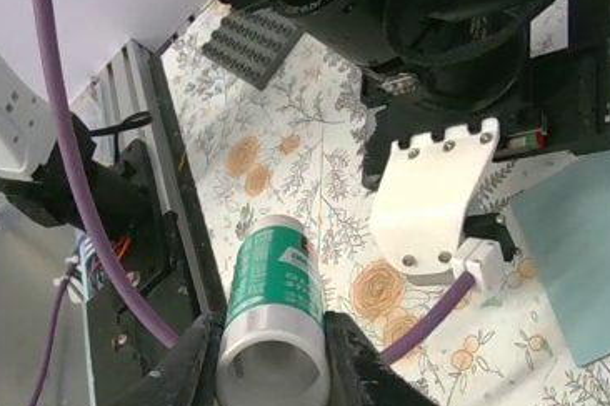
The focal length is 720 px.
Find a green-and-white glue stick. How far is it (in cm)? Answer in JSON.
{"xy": [267, 280], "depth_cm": 13.8}
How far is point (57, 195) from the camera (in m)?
0.597
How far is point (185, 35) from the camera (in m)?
0.799
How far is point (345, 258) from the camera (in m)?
0.481
